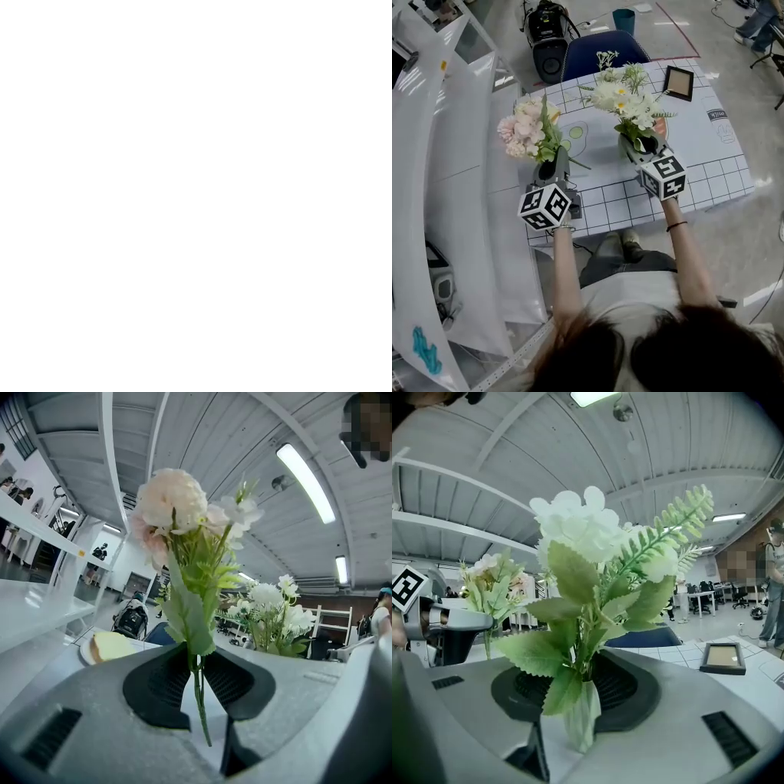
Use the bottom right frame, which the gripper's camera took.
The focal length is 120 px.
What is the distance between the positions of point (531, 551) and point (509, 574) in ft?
2.533

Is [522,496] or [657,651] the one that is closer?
[657,651]

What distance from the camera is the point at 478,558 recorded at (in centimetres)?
77.5

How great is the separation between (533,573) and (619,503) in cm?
226.2

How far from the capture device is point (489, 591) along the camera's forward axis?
170 mm

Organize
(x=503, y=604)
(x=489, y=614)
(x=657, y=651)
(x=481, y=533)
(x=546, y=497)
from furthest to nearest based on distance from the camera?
(x=546, y=497) > (x=481, y=533) > (x=657, y=651) > (x=503, y=604) > (x=489, y=614)

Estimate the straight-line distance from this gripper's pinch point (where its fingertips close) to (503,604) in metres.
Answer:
0.170

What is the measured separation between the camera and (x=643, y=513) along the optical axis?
247.9 centimetres

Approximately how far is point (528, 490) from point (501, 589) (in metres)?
2.341

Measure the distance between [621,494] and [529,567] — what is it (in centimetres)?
204.8

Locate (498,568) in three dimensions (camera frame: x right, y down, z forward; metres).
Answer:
(-0.179, -0.040, 0.191)

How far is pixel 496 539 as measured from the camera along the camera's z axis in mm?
608

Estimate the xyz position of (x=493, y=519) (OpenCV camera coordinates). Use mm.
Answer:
(-944, -714, 844)

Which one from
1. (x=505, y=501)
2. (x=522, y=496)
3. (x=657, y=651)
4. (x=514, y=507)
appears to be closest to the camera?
(x=657, y=651)

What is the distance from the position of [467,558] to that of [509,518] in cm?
57.0

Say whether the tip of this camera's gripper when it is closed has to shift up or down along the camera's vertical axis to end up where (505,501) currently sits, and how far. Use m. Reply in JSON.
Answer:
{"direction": "up", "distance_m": 0.810}

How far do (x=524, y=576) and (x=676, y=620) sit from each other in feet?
14.775

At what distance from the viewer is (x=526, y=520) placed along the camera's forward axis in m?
1.015

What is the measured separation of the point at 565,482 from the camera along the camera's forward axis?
1520 millimetres

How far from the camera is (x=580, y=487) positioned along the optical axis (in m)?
1.664

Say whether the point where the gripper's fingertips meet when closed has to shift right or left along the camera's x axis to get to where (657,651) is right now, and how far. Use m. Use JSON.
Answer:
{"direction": "right", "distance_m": 0.272}

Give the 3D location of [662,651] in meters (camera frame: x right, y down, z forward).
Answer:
(0.267, 0.219, 0.346)

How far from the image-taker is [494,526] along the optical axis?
0.934m

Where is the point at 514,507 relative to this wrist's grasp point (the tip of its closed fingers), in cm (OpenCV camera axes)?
(-63.8, -80.0, 70.0)

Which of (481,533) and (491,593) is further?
(481,533)

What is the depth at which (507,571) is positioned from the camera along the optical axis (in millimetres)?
207

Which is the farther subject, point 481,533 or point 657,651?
point 481,533
